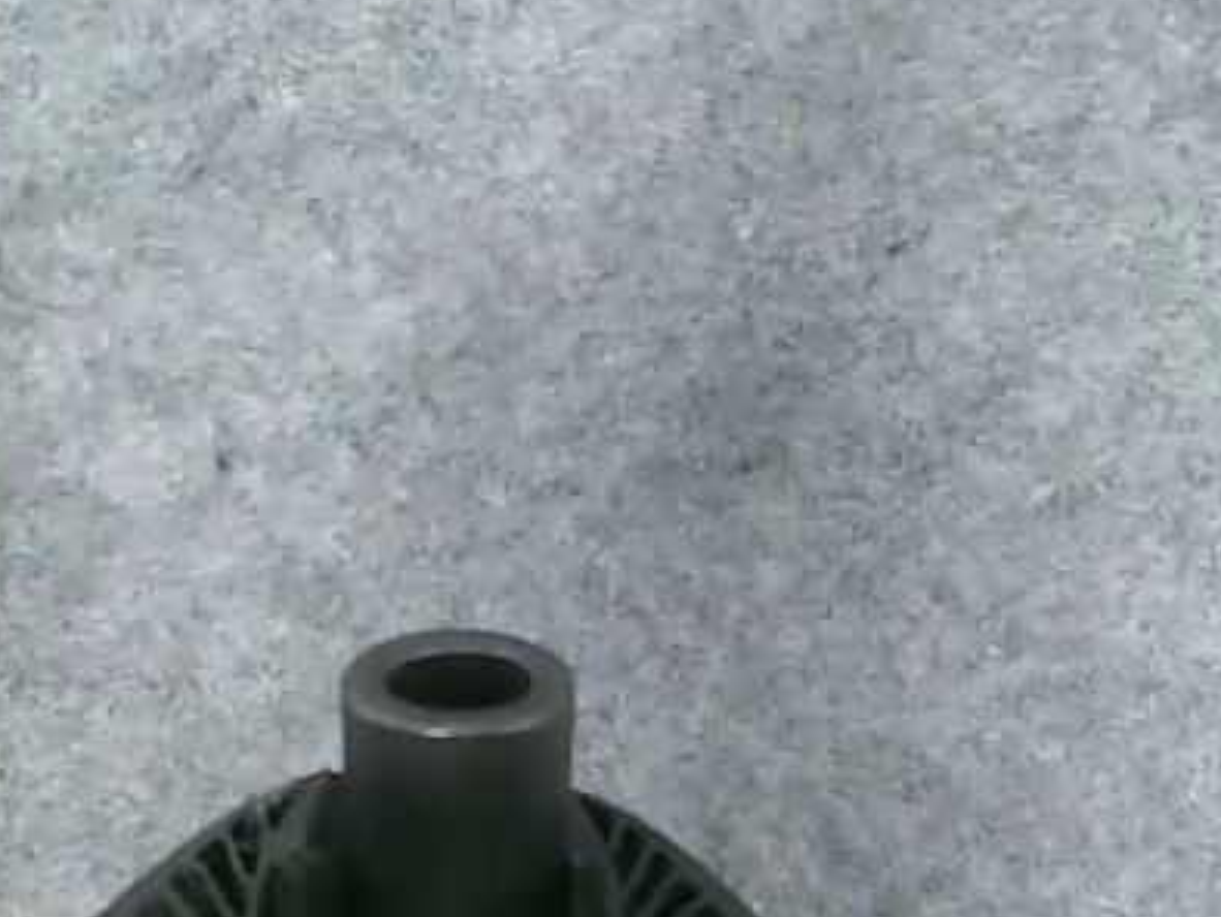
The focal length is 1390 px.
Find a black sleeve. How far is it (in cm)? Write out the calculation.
Location: (460, 856)
Edge pixels: (354, 864), (568, 864)
Apparent span = 568 - 354 = 214 px
Actual span: about 1.8 cm
Distance from the camera = focal length * actual span / apparent span = 1390 * 1.8 / 214 = 11.7 cm
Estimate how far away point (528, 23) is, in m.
0.31
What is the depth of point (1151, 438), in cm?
27.6
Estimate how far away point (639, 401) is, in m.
0.29
